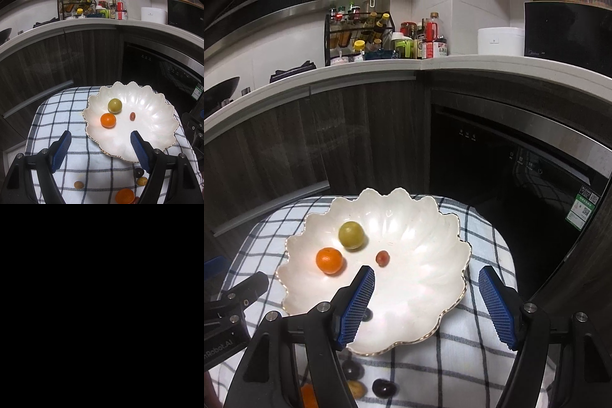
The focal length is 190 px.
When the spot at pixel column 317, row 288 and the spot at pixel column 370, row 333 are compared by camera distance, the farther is the spot at pixel column 317, row 288.
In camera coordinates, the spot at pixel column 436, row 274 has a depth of 27 cm.
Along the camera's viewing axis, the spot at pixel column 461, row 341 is 19 cm out.
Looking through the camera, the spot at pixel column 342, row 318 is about 7 cm away.
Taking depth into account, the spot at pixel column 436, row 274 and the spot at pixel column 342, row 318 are 22 cm apart.
